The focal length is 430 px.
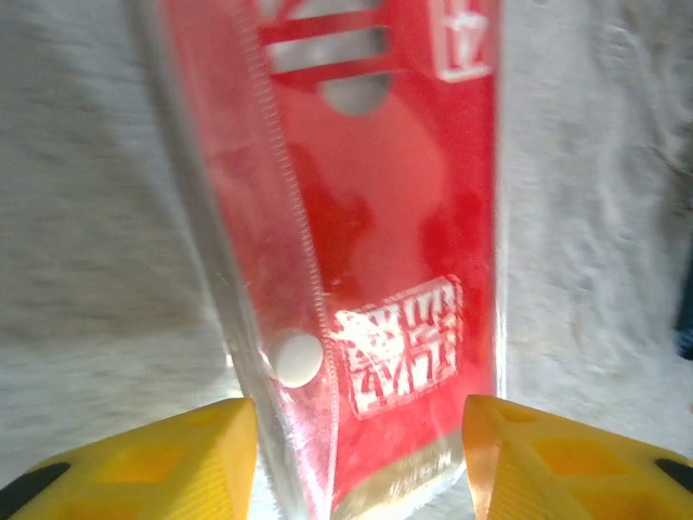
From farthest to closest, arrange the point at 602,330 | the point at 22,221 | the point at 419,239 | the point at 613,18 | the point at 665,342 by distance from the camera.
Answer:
the point at 665,342, the point at 602,330, the point at 613,18, the point at 419,239, the point at 22,221

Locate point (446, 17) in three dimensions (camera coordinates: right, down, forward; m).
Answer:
(0.020, -0.051, 0.088)

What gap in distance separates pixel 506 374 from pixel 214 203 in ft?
0.428

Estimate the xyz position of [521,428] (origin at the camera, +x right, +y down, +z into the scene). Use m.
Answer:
(0.029, 0.029, 0.073)

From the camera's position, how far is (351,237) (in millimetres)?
93

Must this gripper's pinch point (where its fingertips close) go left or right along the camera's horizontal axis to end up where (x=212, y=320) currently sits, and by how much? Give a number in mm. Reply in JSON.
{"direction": "left", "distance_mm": 32}

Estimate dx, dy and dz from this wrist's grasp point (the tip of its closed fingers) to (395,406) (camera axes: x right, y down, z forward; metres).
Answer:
(0.011, 0.006, 0.026)

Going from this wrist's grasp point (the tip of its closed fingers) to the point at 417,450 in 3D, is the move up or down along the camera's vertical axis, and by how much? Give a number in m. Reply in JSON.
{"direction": "down", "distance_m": 0.023}

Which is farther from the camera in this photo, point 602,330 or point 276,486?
point 602,330

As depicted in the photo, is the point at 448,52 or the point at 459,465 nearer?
the point at 448,52

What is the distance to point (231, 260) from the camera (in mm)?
86

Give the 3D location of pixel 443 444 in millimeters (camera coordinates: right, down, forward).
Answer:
(30, 60, 137)

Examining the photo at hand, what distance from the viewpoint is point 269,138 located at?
79mm

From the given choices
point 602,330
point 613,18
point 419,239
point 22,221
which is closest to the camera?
point 22,221

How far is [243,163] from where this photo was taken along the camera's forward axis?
79mm

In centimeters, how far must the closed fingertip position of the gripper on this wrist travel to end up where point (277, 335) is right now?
2.6

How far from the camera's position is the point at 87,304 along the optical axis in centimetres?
8.1

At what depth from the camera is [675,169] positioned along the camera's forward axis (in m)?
0.177

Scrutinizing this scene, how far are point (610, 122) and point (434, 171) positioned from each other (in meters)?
0.087

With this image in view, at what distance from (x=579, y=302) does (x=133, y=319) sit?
16.4 centimetres

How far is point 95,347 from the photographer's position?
84mm

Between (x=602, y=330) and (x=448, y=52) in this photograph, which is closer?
(x=448, y=52)

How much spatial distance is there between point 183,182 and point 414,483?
11.5 centimetres

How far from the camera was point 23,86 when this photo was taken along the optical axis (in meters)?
0.066

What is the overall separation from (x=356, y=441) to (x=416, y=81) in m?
0.092

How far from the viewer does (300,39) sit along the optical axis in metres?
0.077
